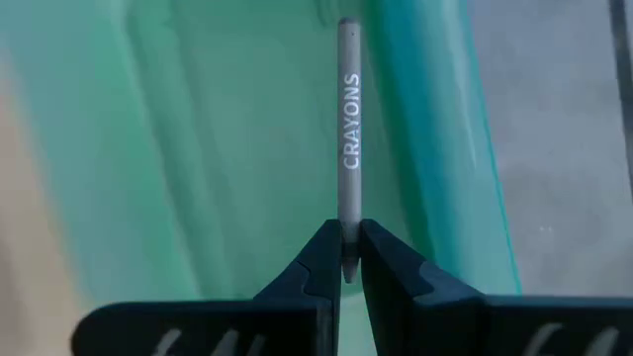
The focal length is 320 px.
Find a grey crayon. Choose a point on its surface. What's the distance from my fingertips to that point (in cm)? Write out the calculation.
Where the fingertips would meet: pixel (353, 232), depth ≈ 10.9 cm
Grey crayon: pixel (348, 129), depth ≈ 10.3 cm
Forward = object depth - fingertip depth = 10.3 - 10.9 = -0.6 cm
Right of the fingertips ≈ -0.2 cm
Down from the fingertips ≈ -3.4 cm
Distance = sqrt(forward^2 + right^2 + down^2) = sqrt((-0.6)^2 + (-0.2)^2 + (-3.4)^2) = 3.5 cm
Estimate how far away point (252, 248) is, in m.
0.16
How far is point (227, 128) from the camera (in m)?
0.15
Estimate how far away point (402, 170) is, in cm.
16.3
